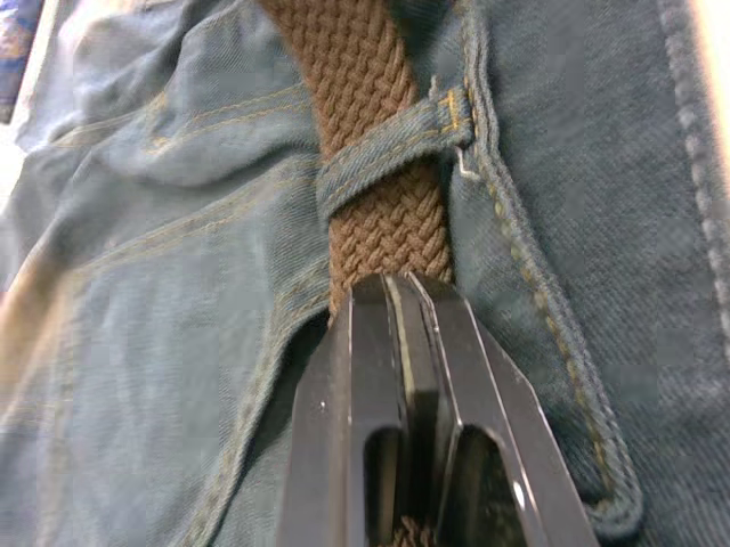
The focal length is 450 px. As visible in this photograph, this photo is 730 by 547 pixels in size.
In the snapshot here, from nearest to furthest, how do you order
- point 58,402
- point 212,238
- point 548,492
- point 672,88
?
point 548,492
point 672,88
point 212,238
point 58,402

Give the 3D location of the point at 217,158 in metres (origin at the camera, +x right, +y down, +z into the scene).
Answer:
(-0.055, -0.043, 0.167)

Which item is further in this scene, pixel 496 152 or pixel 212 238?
pixel 212 238

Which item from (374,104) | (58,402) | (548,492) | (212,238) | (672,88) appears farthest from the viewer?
(58,402)

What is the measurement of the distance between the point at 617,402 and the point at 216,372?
123 millimetres

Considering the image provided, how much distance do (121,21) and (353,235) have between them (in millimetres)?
243

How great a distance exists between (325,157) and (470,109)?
0.122 ft

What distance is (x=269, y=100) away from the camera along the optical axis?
16.0 centimetres

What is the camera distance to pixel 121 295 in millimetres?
217

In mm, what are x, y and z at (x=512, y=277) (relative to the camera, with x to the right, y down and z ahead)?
(29, 1, 88)

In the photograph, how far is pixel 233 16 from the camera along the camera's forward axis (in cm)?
17.5

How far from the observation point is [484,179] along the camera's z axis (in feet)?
0.306

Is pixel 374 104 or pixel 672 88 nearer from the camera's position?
pixel 672 88

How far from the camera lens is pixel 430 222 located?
94 mm

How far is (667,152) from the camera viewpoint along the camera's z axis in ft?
0.252

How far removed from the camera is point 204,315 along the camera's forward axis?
16.7 centimetres

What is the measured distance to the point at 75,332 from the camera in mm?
242

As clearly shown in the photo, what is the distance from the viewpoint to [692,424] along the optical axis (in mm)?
70

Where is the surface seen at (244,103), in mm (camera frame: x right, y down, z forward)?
(-45, -64, 169)

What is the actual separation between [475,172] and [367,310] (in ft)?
0.139

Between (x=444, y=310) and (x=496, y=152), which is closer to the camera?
(x=444, y=310)

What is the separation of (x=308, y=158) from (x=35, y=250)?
8.94 inches

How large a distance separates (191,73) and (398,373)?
0.575 feet
